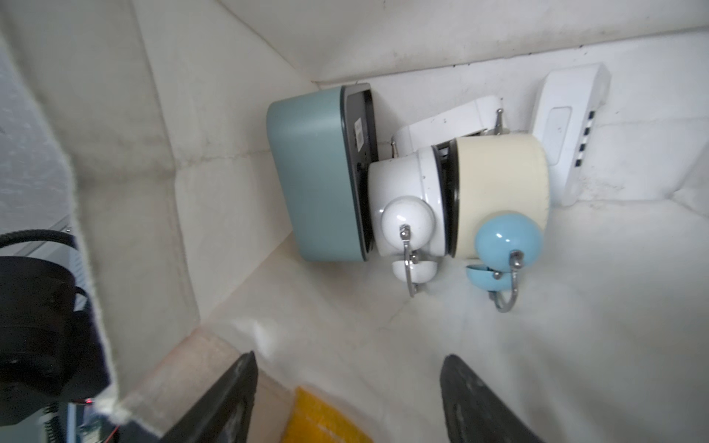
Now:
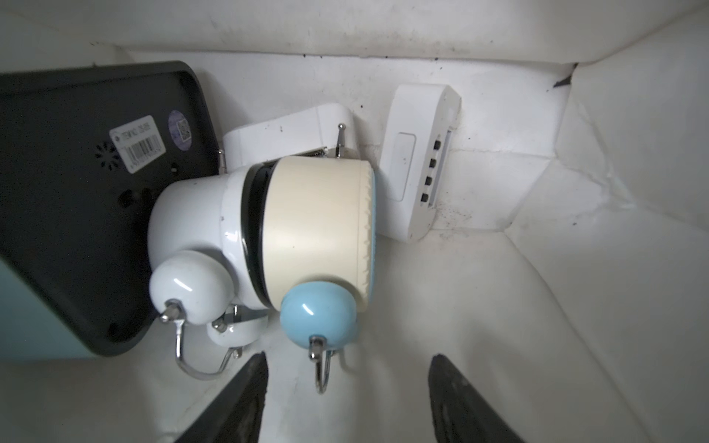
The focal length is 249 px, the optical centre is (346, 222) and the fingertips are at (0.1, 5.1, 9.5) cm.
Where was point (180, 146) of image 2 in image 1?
[366, 141]
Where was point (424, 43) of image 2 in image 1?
[573, 33]
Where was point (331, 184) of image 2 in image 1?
[509, 147]
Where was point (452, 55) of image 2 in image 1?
[600, 38]
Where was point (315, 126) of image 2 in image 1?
[475, 114]
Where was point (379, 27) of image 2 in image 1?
[531, 29]
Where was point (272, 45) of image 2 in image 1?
[432, 62]
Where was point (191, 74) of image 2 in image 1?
[370, 92]
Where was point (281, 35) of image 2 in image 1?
[442, 53]
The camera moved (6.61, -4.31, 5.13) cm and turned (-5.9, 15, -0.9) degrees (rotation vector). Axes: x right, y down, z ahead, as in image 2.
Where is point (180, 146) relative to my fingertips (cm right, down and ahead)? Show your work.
Match in image 1: (366, 141)
Lens distortion: small
With the camera's turn undone = (366, 141) rotated by (5.9, -15, 0.9) degrees = (301, 110)
Parallax in x = 301 − 180 = 121 px
Pixels from centre = 301 − 346 = -45 px
Depth = (focal length × move right − pixels from centre × move ahead) ÷ parallax = (249 × 6.61 − (-45) × 5.13) ÷ 121 = (1645.89 − (-230.85)) ÷ 121 = 1876.74 ÷ 121 = 15.5 cm
Right of the camera ≈ -10.3 cm
Down from the camera ≈ -4.4 cm
Offset = (right, down, depth) − fingertips = (-10.3, -4.4, 15.5) − (0.1, 5.1, 9.5) = (-10.4, -9.5, 6.0) cm
Between the fingers? no
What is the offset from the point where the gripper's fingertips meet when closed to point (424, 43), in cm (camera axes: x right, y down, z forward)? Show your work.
Match in image 1: (573, 33)
Lens distortion: small
With the camera's turn undone = (573, 33) rotated by (5.9, -15, 0.9) degrees = (489, 32)
Parallax in x = 489 − 424 = 65 px
Pixels from centre = 489 − 346 = 143 px
Depth = (focal length × move right − pixels from centre × move ahead) ÷ parallax = (249 × 6.61 − 143 × 5.13) ÷ 65 = (1645.89 − 733.59) ÷ 65 = 912.3 ÷ 65 = 14.0 cm
Right of the camera ≈ 4.4 cm
Down from the camera ≈ -9.4 cm
Offset = (right, down, depth) − fingertips = (4.4, -9.4, 14.0) − (0.1, 5.1, 9.5) = (4.3, -14.5, 4.5) cm
Between the fingers? no
